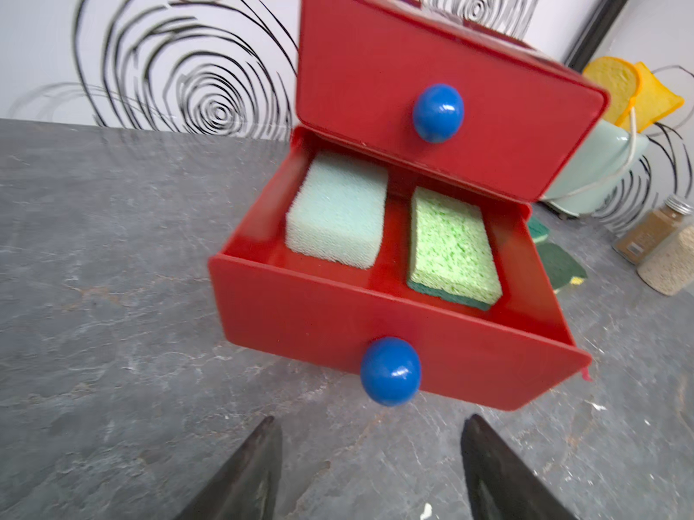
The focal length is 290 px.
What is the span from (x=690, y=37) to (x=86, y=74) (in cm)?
99.1

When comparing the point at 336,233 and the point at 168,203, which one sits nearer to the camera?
the point at 336,233

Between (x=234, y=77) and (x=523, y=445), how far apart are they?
593mm

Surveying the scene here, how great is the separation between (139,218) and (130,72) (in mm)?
249

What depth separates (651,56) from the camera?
53.5cm

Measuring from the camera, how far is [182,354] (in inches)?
9.50

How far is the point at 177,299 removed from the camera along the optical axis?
27.4cm

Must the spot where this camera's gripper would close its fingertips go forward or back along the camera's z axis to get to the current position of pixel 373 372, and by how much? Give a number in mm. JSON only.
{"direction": "forward", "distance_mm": 39}

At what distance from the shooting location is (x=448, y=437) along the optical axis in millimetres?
234

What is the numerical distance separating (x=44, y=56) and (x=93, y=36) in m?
0.063

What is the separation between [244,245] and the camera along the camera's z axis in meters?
0.164

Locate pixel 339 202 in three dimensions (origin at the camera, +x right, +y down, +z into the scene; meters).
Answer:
(-0.005, -0.043, 0.234)

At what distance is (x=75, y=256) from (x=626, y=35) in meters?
0.988

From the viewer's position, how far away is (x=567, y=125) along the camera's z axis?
0.559 ft

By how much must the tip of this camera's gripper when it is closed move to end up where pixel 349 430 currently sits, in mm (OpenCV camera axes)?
(-5, 72, 129)

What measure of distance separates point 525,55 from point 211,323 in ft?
0.978

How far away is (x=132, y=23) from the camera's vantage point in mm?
413

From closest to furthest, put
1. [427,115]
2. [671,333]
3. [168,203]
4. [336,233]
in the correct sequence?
[427,115], [336,233], [168,203], [671,333]

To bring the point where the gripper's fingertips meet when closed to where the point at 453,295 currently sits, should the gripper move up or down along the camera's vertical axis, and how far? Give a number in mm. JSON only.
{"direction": "up", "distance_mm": 25}

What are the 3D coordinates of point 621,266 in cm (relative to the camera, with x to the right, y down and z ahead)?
(49.4, 1.0, 48.3)

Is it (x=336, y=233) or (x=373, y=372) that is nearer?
(x=373, y=372)

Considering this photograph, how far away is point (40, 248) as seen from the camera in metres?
0.282

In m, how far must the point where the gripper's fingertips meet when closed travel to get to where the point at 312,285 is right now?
0.059

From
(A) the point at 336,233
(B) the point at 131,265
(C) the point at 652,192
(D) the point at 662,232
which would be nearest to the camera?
(A) the point at 336,233

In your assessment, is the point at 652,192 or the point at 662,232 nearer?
the point at 662,232

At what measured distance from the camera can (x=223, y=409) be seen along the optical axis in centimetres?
21.9

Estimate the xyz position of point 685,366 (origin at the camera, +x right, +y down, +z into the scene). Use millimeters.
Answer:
(443, 131, 342)
